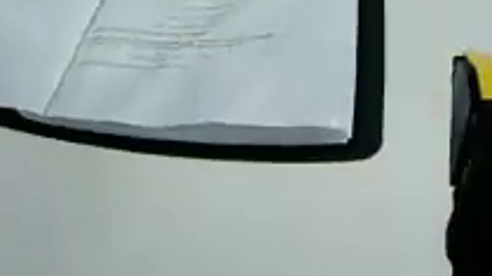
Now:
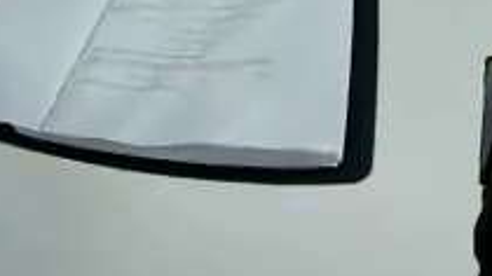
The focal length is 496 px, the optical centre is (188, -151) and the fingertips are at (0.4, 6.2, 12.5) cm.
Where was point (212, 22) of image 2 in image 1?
out of view
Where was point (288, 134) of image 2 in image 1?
[296, 111]
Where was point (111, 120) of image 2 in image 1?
[116, 101]
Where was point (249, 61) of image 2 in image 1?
[254, 37]
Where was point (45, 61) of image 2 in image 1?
[49, 44]
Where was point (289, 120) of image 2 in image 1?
[296, 96]
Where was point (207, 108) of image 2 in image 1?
[213, 86]
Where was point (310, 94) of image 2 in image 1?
[316, 69]
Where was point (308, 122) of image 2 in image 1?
[315, 98]
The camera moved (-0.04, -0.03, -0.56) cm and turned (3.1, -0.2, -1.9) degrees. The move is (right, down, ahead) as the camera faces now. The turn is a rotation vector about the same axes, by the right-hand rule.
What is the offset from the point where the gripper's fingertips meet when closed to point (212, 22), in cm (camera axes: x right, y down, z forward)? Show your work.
In image 1: out of view, so can't triangulate
Estimated depth ~ 32.0 cm
Right of the camera ~ 1.6 cm
Down from the camera ~ 11.7 cm
From the fingertips = (right, down, depth) - fingertips = (1.6, 11.7, 32.0) - (0.4, 6.2, 12.5) = (1.2, 5.5, 19.5) cm
Between the fingers? no
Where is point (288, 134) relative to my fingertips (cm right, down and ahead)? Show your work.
In image 1: (296, 111)
Lens distortion: too large to triangulate
Estimated depth ~ 21.7 cm
Right of the camera ~ 5.1 cm
Down from the camera ~ 14.5 cm
From the fingertips = (right, down, depth) - fingertips = (5.1, 14.5, 21.7) - (0.4, 6.2, 12.5) = (4.7, 8.3, 9.2) cm
Between the fingers? no
